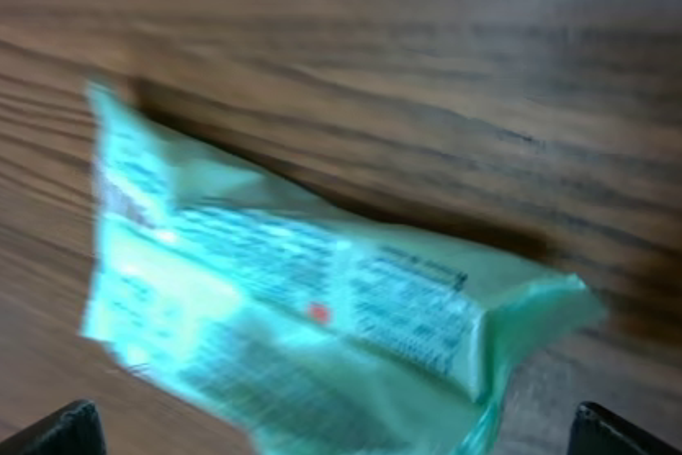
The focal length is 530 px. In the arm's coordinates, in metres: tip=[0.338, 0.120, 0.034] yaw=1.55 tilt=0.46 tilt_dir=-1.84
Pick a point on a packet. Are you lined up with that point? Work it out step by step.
Packet: pixel (342, 328)
Where the gripper would land: (374, 373)
Error right in the image ≈ -0.008 m
Error up in the image ≈ 0.008 m
Image right, in the arm's axes = (cos(yaw), sin(yaw)) = (cos(1.55), sin(1.55)) = (0.021, 1.000)
Image up, in the arm's axes = (-sin(yaw), cos(yaw)) = (-1.000, 0.021)
Move = error right · image right + error up · image up = -0.008 · (0.021, 1.000) + 0.008 · (-1.000, 0.021) = (-0.008, -0.008) m
New position = tip + move = (0.338, 0.120) + (-0.008, -0.008) = (0.330, 0.112) m
Length of the move = √((-0.008)² + (-0.008)²) = 0.011 m
Lined up (within 0.02 m)? 0.011 < 0.02, so yes
